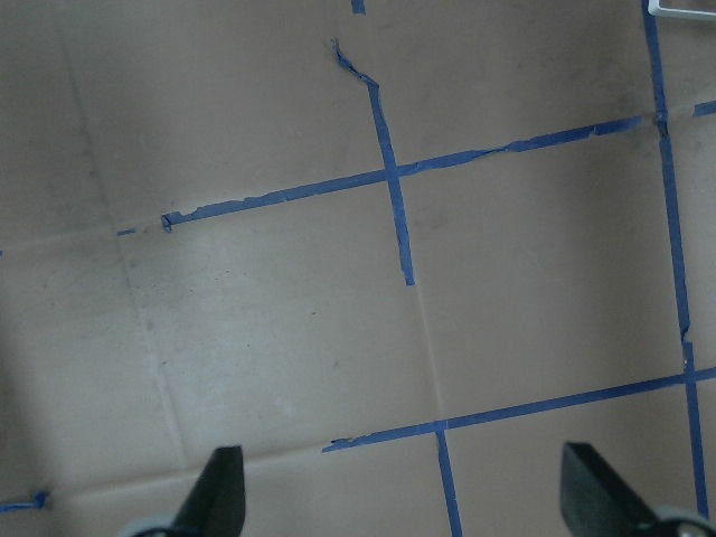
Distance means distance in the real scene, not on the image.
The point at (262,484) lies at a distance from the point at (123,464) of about 134 mm.
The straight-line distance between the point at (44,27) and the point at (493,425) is 530 mm.
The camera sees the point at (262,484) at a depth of 496 mm.
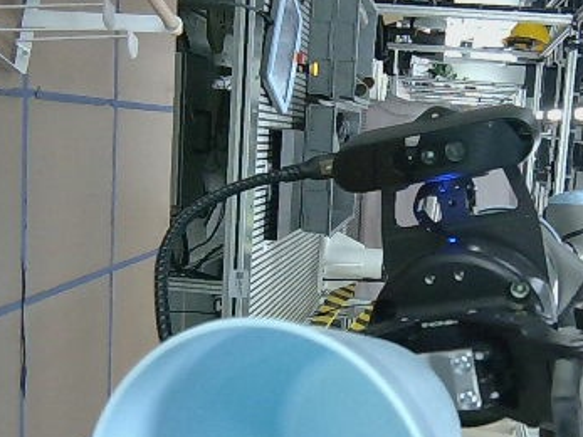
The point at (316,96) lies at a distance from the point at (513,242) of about 2095 mm.
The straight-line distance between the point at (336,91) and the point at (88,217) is 1434 mm.
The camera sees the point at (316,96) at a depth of 2380 mm.
